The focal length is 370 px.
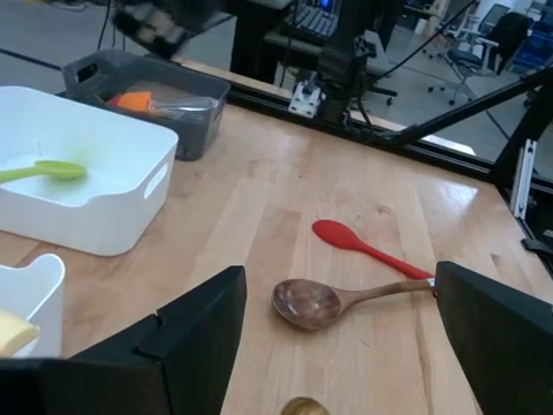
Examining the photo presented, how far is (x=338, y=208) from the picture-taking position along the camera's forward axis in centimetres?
51.9

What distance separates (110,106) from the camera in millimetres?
508

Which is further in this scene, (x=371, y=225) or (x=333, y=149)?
(x=333, y=149)

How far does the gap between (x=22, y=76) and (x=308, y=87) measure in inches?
100.25

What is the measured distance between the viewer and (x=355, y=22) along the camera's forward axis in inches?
23.99

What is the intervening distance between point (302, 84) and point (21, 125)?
1.783 feet

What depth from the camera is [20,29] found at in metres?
3.185

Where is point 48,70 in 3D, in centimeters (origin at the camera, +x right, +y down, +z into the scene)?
(-158.5, -95.5, 271.5)

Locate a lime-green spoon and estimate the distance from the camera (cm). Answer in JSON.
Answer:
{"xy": [7, 176], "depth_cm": 33.6}

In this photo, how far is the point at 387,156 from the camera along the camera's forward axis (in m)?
0.694

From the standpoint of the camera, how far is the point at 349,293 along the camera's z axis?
1.221 feet

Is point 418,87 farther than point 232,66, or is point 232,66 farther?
point 418,87

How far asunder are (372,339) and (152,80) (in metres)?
0.527

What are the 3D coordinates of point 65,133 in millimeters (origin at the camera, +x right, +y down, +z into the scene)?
(-238, -84, 438)

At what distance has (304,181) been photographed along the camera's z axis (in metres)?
0.553

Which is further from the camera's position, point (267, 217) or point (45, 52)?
point (45, 52)

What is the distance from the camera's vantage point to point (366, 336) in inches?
13.82

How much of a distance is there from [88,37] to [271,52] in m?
3.075
